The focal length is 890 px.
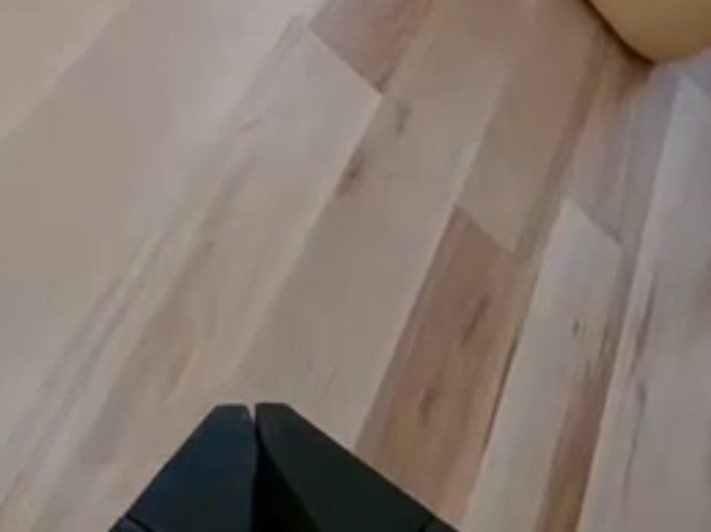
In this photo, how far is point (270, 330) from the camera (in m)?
0.265

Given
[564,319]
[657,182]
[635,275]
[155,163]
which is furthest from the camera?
[657,182]

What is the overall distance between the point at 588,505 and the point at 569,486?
1.0cm

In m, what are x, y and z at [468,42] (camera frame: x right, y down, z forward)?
(0.044, -0.093, 0.387)

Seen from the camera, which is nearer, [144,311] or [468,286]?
[144,311]

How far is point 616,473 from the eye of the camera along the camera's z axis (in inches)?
13.24

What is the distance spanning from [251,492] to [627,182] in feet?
1.200

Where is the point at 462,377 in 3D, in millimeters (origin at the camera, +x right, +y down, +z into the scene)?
(34, 37, 307)

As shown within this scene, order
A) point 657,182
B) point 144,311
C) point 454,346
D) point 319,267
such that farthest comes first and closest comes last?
point 657,182 > point 454,346 > point 319,267 > point 144,311

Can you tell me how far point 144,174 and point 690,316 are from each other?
0.832ft

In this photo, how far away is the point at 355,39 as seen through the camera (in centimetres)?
34.4

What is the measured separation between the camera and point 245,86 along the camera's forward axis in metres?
0.298

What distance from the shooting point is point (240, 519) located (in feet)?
0.239

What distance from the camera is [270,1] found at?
1.059ft

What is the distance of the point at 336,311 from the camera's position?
0.933 ft

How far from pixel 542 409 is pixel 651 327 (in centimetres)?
8.5

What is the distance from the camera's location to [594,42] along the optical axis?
0.451m

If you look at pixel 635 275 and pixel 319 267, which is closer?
pixel 319 267

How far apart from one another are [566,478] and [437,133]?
133 mm

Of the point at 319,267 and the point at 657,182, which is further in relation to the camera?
the point at 657,182

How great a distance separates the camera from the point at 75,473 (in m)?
0.210

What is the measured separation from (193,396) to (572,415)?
0.153m

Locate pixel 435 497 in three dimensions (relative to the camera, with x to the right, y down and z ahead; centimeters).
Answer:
(2.3, 7.1, 27.9)
